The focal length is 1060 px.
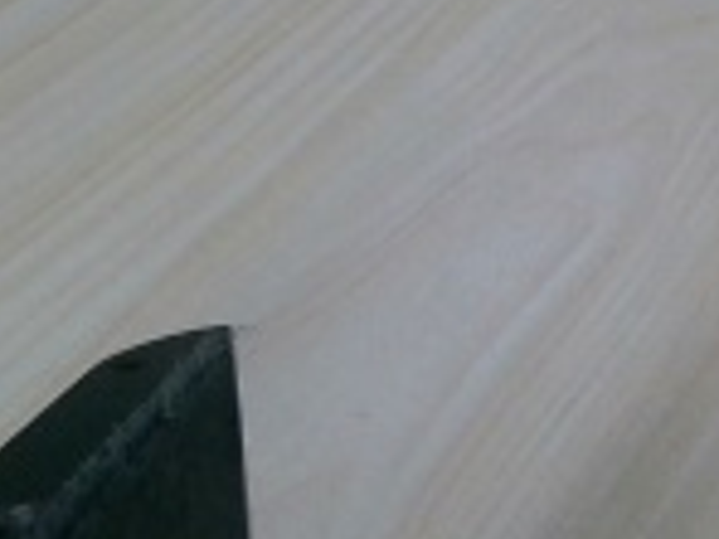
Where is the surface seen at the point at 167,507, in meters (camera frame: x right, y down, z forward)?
(-0.014, 0.019, 0.085)

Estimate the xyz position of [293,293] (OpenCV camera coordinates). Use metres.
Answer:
(-0.012, 0.005, 0.212)

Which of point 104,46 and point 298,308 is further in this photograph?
point 104,46

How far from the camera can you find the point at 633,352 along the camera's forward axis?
0.651ft

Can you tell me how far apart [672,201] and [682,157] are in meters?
0.012

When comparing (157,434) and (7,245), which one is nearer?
(157,434)

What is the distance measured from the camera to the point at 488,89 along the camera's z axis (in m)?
0.234

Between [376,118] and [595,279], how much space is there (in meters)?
0.060

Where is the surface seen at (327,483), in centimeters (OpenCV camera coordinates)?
(-0.5, 3.8, 19.2)

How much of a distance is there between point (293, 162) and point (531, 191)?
0.050m

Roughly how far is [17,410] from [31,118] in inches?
2.64

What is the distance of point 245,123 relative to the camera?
0.768 ft

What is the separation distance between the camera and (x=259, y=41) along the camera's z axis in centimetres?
24.5

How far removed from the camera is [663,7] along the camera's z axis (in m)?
0.243

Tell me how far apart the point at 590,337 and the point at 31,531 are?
0.481 ft

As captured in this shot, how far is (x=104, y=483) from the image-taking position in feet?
0.252

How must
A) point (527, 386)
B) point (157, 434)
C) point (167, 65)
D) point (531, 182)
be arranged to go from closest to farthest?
point (157, 434) → point (527, 386) → point (531, 182) → point (167, 65)

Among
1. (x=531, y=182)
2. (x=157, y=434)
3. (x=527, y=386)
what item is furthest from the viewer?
(x=531, y=182)

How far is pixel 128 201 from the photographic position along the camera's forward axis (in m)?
0.226

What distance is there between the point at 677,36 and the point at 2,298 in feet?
0.505

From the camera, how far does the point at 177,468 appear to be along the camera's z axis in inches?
3.43

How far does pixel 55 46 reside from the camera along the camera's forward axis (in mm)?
249
